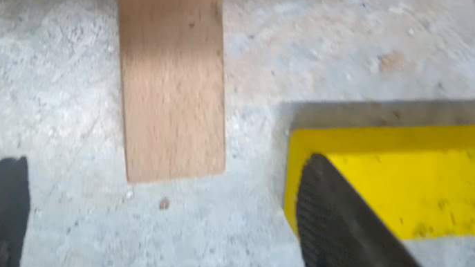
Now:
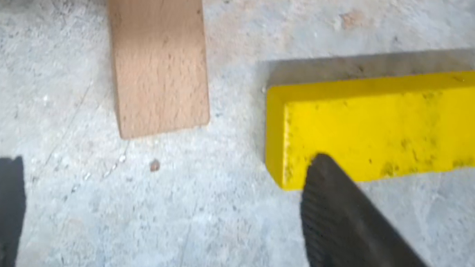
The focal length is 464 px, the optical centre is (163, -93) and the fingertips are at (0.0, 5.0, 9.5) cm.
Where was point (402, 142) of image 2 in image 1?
[439, 203]
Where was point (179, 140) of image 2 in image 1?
[191, 180]
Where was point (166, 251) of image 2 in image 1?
out of view
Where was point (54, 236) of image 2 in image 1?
out of view
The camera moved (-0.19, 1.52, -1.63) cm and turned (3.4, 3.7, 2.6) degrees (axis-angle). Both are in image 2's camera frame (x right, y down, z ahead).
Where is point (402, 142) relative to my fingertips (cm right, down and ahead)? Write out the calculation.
In image 1: (439, 203)
Lens distortion: small
Without the rotation = (439, 203) rotated by (-3.4, -3.7, -2.6) degrees = (423, 219)
Disparity in y = 219 - 142 = 77 px
Pixels from centre = 219 - (-93) = 312 px
Depth = (focal length * move down - pixels from centre * move ahead) / disparity = (464 * 1.52 - 312 * (-1.63)) / 77 = (705.28 - (-508.56)) / 77 = 1213.84 / 77 = 15.8 cm
Right of the camera ~ 8.2 cm
Down from the camera ~ 7.5 cm
From the fingertips = (right, down, depth) - fingertips = (8.2, 7.5, 15.8) - (0.0, 5.0, 9.5) = (8.2, 2.5, 6.3) cm
Is that point where the fingertips would close? no
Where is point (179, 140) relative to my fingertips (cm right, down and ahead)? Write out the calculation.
In image 1: (191, 180)
Lens distortion: small
Without the rotation = (191, 180) rotated by (-3.4, -3.7, -2.6) degrees = (175, 217)
Disparity in y = 217 - 140 = 77 px
Pixels from centre = 217 - (-93) = 310 px
Depth = (focal length * move down - pixels from centre * move ahead) / disparity = (464 * 1.52 - 310 * (-1.63)) / 77 = (705.28 - (-505.3)) / 77 = 1210.58 / 77 = 15.7 cm
Right of the camera ~ 0.6 cm
Down from the camera ~ 7.4 cm
From the fingertips = (right, down, depth) - fingertips = (0.6, 7.4, 15.7) - (0.0, 5.0, 9.5) = (0.6, 2.4, 6.2) cm
Is that point where the fingertips would close? no
